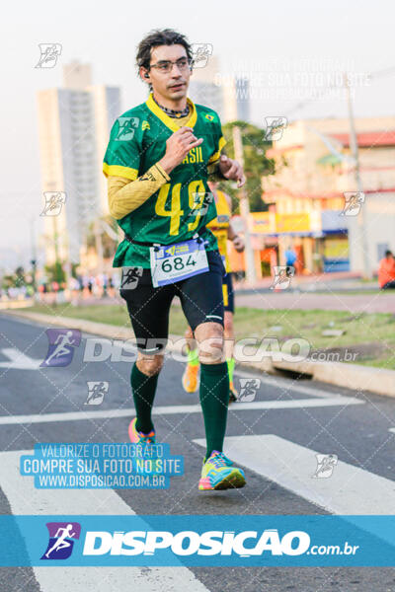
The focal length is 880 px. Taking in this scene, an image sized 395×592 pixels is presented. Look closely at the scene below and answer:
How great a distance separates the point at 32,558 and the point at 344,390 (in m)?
5.03

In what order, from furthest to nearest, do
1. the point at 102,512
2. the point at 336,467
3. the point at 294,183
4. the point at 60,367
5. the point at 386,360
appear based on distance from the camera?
the point at 294,183
the point at 60,367
the point at 386,360
the point at 336,467
the point at 102,512

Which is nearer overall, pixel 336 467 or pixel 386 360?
pixel 336 467

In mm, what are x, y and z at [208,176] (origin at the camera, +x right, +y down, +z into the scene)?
(56, -594, 4363)

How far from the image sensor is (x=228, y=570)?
3.00 m

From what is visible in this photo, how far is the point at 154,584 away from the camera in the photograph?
288cm

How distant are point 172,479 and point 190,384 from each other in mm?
3176

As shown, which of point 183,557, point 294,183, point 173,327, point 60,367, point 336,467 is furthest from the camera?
point 294,183

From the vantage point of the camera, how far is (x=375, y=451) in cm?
497

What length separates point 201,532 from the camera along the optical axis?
3.40m

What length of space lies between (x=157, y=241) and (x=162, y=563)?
1.59 meters

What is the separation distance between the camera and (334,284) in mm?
36375

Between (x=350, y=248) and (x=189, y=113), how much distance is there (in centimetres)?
5332

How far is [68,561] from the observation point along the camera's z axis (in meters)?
3.15

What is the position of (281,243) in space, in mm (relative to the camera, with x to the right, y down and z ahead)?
(5069, -3172, 52938)

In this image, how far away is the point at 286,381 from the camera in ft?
28.4

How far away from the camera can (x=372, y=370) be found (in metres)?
7.88

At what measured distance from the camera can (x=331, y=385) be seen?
326 inches

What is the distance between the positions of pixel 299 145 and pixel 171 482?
5675 cm

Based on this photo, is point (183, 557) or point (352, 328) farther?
point (352, 328)

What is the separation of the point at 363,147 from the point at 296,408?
54.1 meters

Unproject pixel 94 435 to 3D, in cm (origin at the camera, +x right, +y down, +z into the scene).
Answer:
(-68, 92, 579)

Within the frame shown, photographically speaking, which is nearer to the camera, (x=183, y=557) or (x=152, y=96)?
(x=183, y=557)
